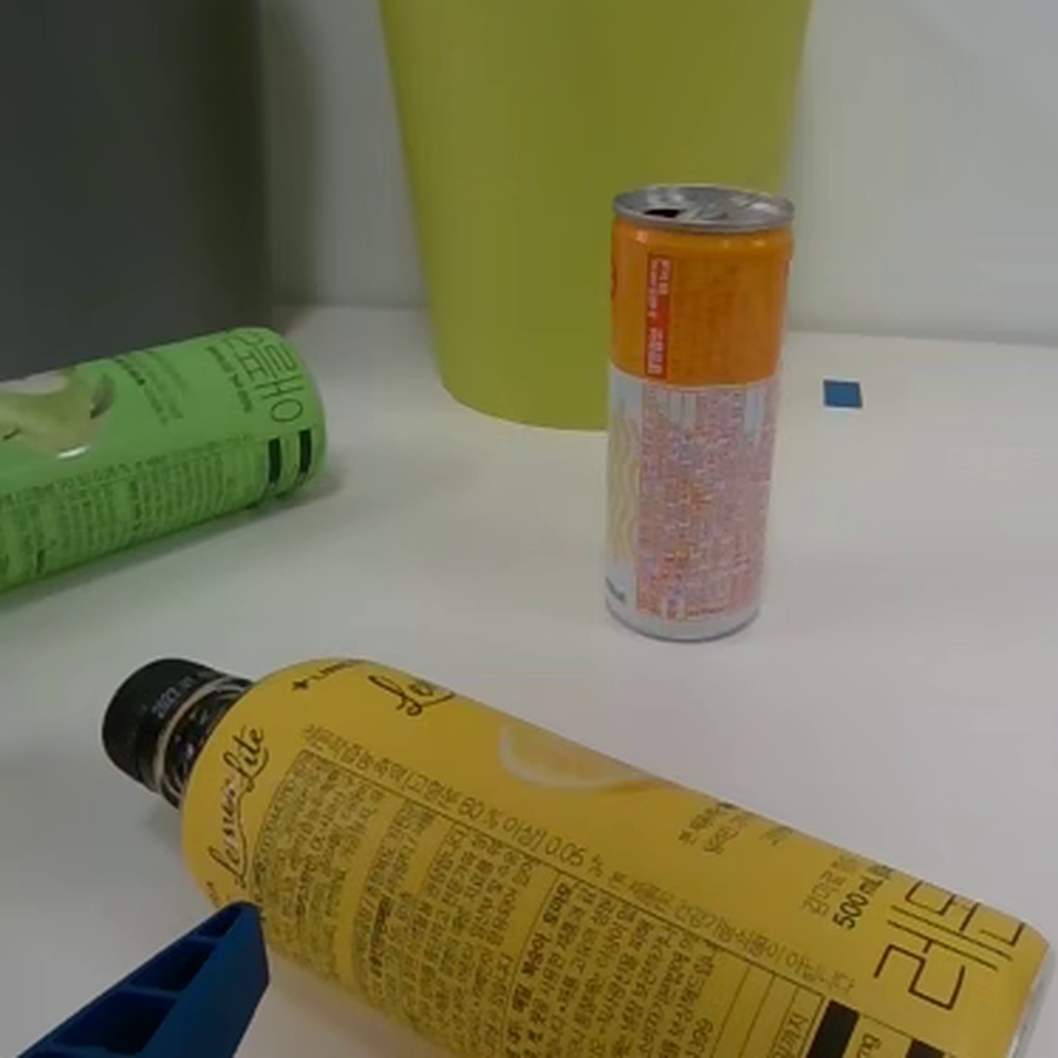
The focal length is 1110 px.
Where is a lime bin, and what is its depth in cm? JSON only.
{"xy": [589, 91], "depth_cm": 42.5}
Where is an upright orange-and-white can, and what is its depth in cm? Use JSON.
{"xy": [700, 411], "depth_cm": 31.7}
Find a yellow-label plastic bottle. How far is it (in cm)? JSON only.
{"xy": [595, 971], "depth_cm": 18.0}
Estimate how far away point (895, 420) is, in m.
0.54
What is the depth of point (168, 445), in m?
0.37
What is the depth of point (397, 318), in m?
0.64
